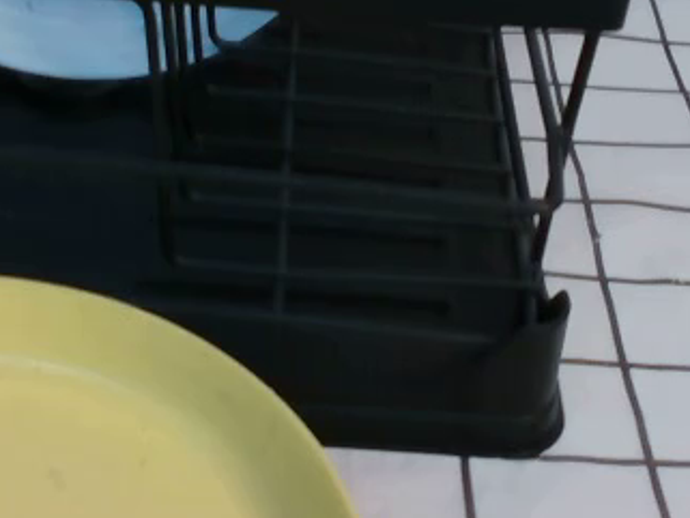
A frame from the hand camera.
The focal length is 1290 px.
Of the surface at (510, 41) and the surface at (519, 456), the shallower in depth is the surface at (519, 456).
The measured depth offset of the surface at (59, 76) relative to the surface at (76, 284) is 77mm.
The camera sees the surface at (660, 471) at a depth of 354mm.
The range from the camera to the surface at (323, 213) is 391mm.
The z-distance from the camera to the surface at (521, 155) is 435mm.
